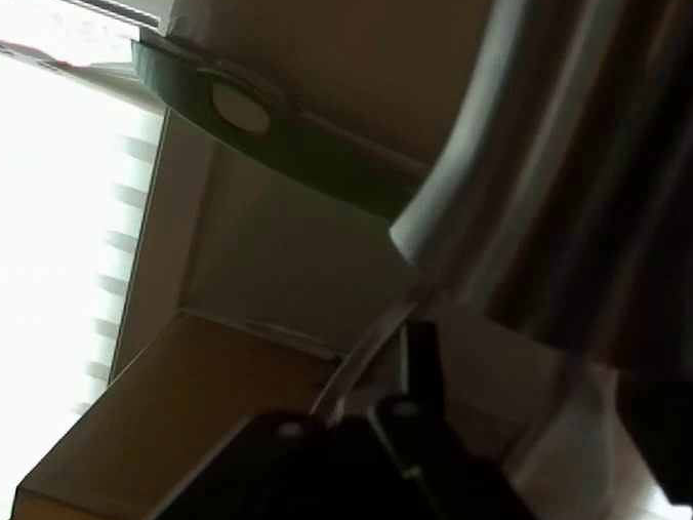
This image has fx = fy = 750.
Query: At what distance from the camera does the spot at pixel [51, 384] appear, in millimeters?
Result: roughly 938 millimeters
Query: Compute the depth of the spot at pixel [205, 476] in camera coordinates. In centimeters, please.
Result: roughly 10.5 centimeters
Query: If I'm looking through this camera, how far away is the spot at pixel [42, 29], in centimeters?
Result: roughly 80.5 centimeters
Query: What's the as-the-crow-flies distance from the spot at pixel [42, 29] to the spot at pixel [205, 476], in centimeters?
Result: roughly 80.5 centimeters
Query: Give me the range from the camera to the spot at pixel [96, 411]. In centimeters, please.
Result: roughly 61.5 centimeters
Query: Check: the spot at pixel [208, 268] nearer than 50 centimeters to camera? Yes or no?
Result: no
